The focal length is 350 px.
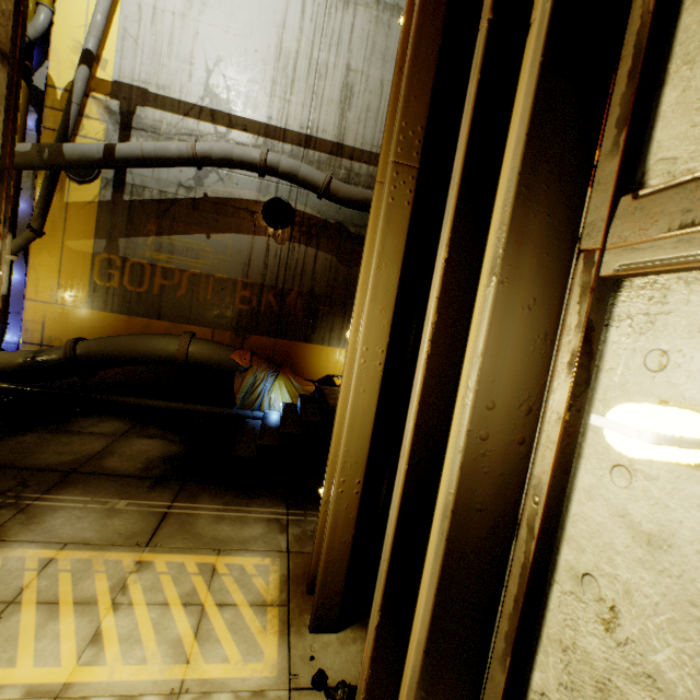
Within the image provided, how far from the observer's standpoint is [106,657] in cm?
255

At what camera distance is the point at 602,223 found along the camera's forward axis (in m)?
0.94

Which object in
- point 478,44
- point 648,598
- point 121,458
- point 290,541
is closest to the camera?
point 648,598

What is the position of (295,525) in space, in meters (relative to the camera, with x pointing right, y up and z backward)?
(-0.70, -2.28, -4.55)

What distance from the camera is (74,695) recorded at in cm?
229

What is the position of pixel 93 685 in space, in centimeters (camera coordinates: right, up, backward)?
(-173, -227, -237)

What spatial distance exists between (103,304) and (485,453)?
10217mm

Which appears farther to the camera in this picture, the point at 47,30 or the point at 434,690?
the point at 47,30

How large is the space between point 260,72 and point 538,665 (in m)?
11.5

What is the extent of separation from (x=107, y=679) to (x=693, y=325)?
3.74 meters

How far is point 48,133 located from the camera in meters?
8.20

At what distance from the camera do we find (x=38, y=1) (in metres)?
7.56

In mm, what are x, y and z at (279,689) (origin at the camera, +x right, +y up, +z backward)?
(-512, -2466, -2541)

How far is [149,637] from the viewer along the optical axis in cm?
276

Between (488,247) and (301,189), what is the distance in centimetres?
896

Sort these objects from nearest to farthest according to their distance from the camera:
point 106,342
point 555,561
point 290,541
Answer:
point 555,561 < point 290,541 < point 106,342

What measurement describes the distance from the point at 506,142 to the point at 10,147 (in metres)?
4.24

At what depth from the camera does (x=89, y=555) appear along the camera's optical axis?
3479mm

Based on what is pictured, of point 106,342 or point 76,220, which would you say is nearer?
point 106,342

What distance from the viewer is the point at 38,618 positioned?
109 inches

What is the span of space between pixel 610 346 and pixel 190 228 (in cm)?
984

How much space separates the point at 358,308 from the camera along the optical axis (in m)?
3.25
